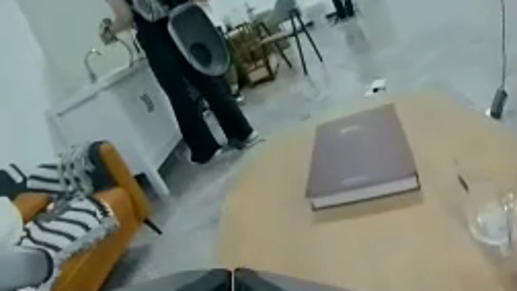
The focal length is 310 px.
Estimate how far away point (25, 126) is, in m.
1.679
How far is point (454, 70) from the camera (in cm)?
169.5
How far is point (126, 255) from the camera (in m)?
1.485
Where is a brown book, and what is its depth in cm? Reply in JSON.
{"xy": [364, 156], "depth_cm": 48.1}
